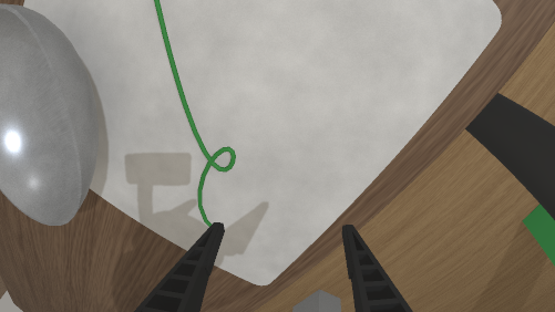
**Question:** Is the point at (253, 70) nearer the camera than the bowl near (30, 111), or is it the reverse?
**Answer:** The point at (253, 70).

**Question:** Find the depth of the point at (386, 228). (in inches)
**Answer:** About 47.7 inches.

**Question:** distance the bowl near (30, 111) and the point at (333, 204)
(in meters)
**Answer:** About 0.325 meters.

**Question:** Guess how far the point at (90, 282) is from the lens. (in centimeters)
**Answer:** About 37.3 centimeters.

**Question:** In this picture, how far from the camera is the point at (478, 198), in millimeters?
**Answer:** About 1078 millimeters.

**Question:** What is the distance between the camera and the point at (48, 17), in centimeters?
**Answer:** About 18.2 centimeters.

